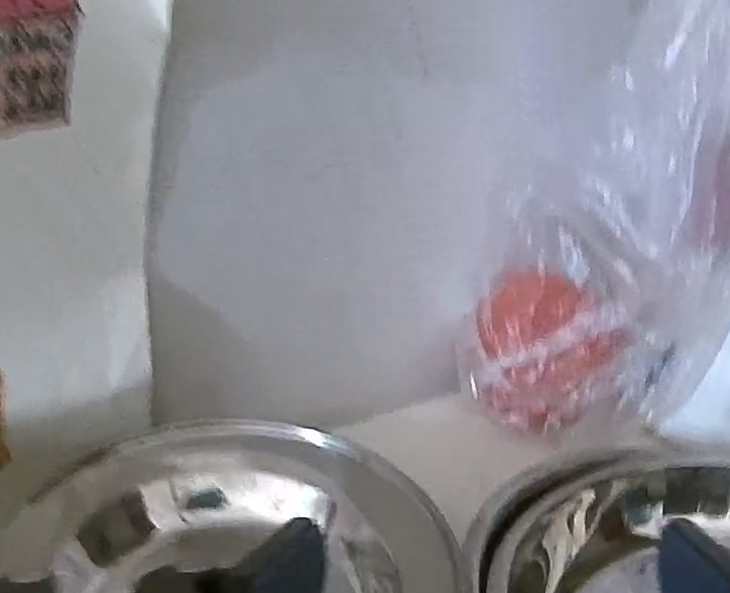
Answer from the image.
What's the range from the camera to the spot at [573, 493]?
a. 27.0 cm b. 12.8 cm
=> a
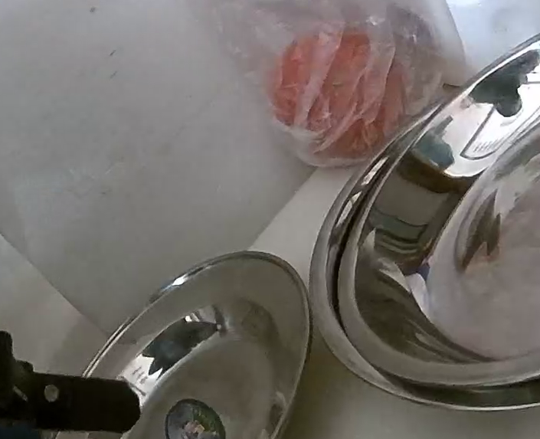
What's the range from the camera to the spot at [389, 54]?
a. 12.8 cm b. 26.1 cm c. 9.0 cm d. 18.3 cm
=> b
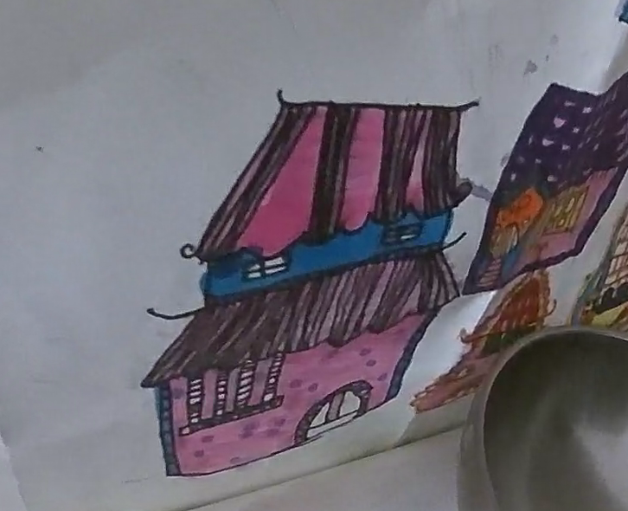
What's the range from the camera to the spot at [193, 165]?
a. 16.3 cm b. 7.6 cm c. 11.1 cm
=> c
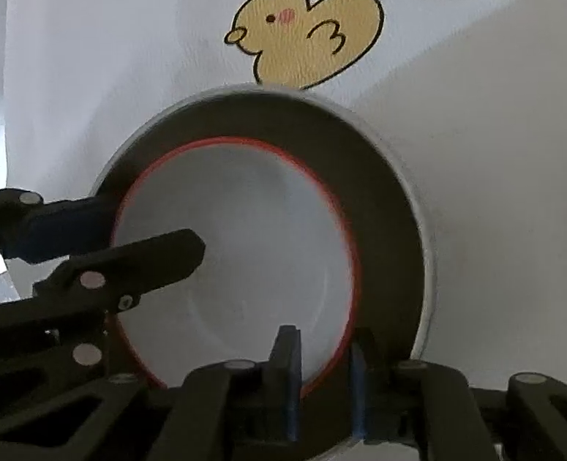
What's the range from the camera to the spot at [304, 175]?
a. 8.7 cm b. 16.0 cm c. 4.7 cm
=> b
